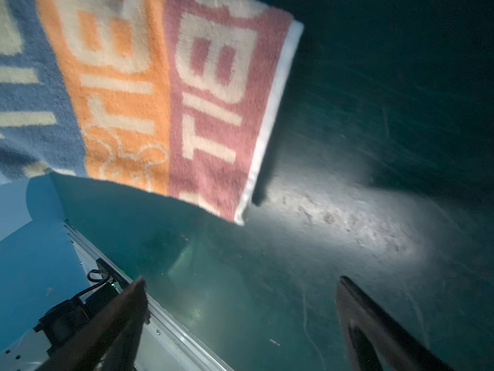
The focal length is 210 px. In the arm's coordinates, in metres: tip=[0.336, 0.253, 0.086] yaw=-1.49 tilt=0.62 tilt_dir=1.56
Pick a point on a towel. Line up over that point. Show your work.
Towel: pixel (132, 93)
Where the gripper would land: (292, 212)
Error right in the picture ≈ -0.102 m
Error up in the picture ≈ 0.075 m
Picture right, in the arm's axes = (cos(yaw), sin(yaw)) = (cos(-1.49), sin(-1.49)) = (0.081, -0.997)
Picture up, in the arm's axes = (-sin(yaw), cos(yaw)) = (0.997, 0.081)
Move = error right * picture right + error up * picture up = -0.102 * (0.081, -0.997) + 0.075 * (0.997, 0.081) = (0.067, 0.108) m
Target = tip + move = (0.336, 0.253) + (0.067, 0.108) = (0.403, 0.361) m
Distance to move = sqrt(0.067^2 + 0.108^2) = 0.127 m
Already lined up (within 0.02 m)? 0.127 >= 0.02, so no
